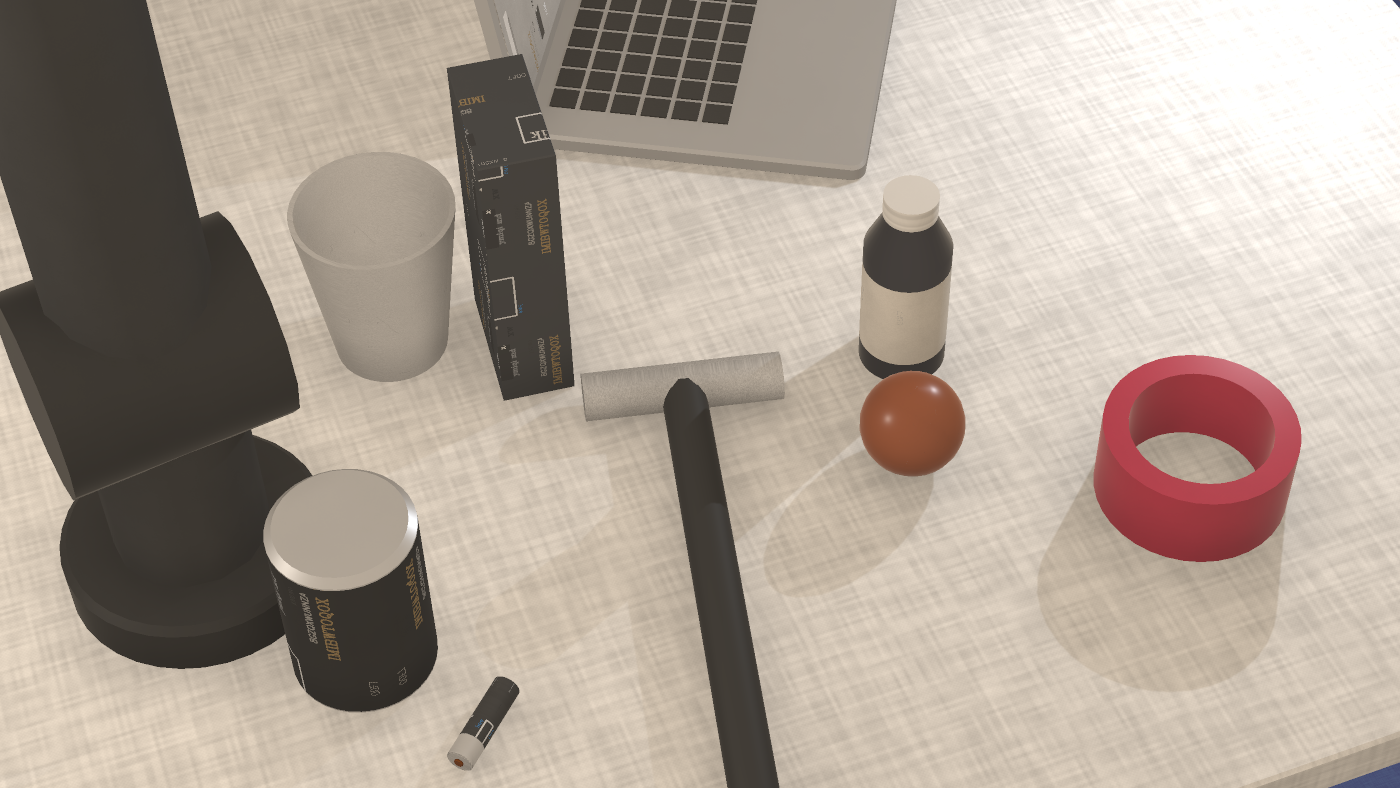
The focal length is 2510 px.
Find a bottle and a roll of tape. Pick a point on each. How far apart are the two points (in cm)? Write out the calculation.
Bottle: pixel (905, 281), depth ≈ 134.0 cm
Roll of tape: pixel (1212, 412), depth ≈ 135.7 cm
Gap in the image plane ≈ 18.2 cm
Depth gap = 135.7 − 134.0 = 1.7 cm
Total distance = √(gap in the image plane² + depth gap²) = √(18.2² + 1.7²) = 18.3 cm
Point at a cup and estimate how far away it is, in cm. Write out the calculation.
Position in the image: (377, 228)
Edge pixels: (349, 156), (431, 365)
Size in pixels = √((431 − 349)² + (365 − 156)²) = 225 px
True size ≈ 12.4 cm
Depth = focal length × true size / size in pixels = 2510 × 12.4 / 225 = 138.3 cm
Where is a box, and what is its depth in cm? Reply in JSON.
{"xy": [513, 224], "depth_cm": 129.8}
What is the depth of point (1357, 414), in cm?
138.0
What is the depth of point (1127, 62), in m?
1.576
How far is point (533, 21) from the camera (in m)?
1.537
